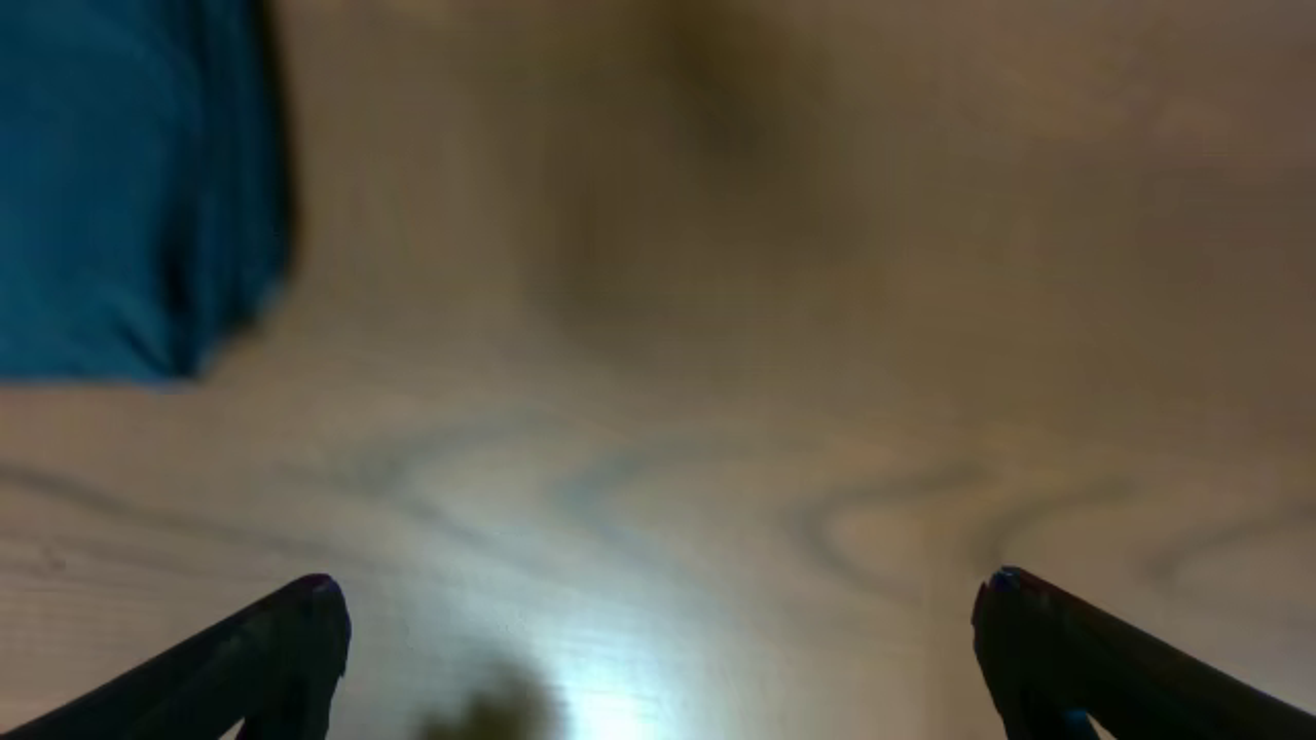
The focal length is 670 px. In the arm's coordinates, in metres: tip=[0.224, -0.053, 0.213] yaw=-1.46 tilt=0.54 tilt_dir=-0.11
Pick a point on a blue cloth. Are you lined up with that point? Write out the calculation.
Blue cloth: pixel (144, 177)
Spot straight below the gripper: (598, 473)
Offset right in the image ~ -0.186 m
Offset up in the image ~ 0.120 m
Image right, in the arm's axes = (cos(yaw), sin(yaw)) = (cos(-1.46), sin(-1.46)) = (0.111, -0.994)
Image up, in the arm's axes = (-sin(yaw), cos(yaw)) = (0.994, 0.111)
Move = offset right * image right + offset up * image up = -0.186 * (0.111, -0.994) + 0.120 * (0.994, 0.111) = (0.099, 0.198) m
New position = tip + move = (0.224, -0.053) + (0.099, 0.198) = (0.323, 0.145) m
Distance to move = sqrt(0.099**2 + 0.198**2) = 0.221 m
Lined up (within 0.02 m)? 0.221 >= 0.02, so no
